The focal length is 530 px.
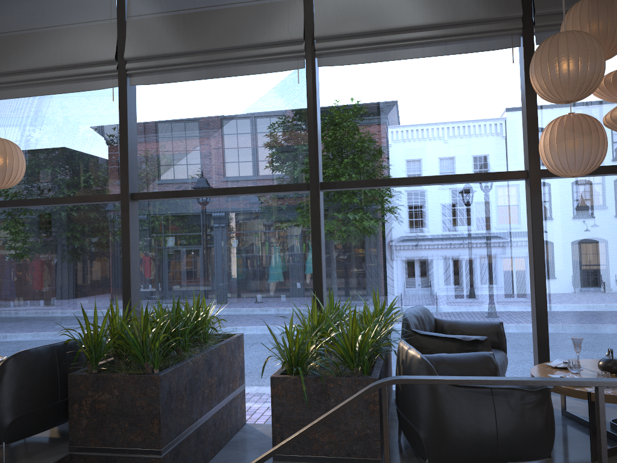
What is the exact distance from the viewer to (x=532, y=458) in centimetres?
293

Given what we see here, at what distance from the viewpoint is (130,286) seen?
567cm

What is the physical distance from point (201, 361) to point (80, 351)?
3.02 feet

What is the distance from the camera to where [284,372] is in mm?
3654

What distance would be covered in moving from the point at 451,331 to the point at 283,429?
2.08m

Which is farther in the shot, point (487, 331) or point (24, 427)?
point (487, 331)

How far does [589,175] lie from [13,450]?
17.1 ft

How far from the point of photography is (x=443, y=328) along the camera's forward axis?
16.1 ft

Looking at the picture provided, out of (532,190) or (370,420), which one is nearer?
(370,420)

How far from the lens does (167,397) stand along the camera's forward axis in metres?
3.72

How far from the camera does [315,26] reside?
5339 mm

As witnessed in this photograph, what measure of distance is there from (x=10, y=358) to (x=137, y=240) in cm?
241

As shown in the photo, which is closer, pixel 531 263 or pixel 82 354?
pixel 82 354

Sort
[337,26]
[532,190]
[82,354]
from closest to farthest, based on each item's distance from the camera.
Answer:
[82,354]
[532,190]
[337,26]

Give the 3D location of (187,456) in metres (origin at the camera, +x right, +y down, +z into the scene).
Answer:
(-0.91, 1.69, 4.01)

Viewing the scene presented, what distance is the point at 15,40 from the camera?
6.04m

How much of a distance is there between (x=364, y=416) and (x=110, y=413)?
1.75 meters

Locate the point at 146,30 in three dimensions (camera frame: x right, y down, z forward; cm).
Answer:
(-173, -215, 573)

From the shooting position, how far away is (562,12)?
4924 mm

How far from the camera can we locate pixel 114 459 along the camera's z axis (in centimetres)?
367

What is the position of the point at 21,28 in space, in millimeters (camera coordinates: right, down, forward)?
(-3246, -2299, 6042)

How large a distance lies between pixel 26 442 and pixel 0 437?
563 mm

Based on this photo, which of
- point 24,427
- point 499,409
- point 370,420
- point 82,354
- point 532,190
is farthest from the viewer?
point 532,190
